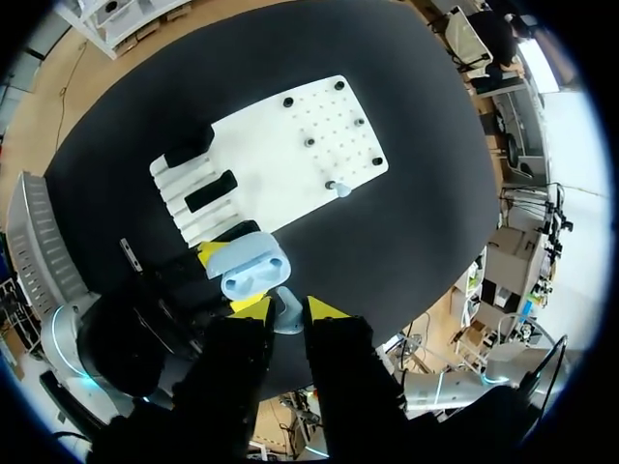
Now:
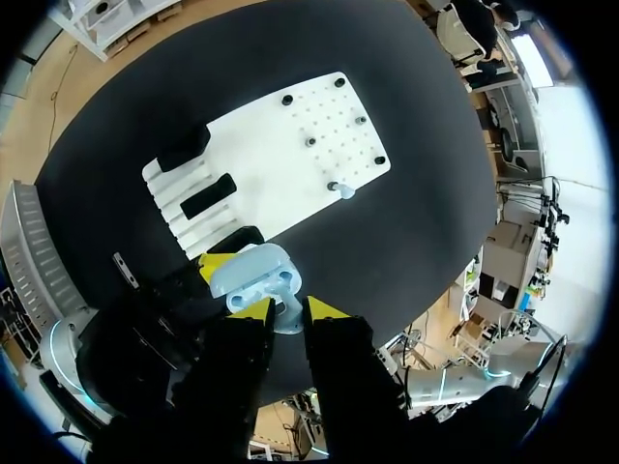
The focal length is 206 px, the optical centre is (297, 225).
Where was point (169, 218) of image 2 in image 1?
[174, 212]
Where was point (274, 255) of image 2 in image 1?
[265, 242]
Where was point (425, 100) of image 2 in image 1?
[425, 103]
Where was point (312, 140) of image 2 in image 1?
[311, 141]
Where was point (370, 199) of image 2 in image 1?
[369, 199]
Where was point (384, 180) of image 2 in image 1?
[382, 180]
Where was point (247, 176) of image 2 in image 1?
[248, 174]
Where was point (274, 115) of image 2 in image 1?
[275, 116]
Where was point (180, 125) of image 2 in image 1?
[187, 124]
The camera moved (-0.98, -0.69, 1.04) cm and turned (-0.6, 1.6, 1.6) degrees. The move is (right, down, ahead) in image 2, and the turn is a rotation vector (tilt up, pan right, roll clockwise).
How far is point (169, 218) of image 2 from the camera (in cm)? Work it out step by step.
Match in image 1: (174, 212)
Lens distortion: too large to triangulate
Depth ≈ 21.0 cm
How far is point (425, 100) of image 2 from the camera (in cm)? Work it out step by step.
Match in image 1: (425, 103)
Lens distortion: too large to triangulate
Depth ≈ 26.3 cm
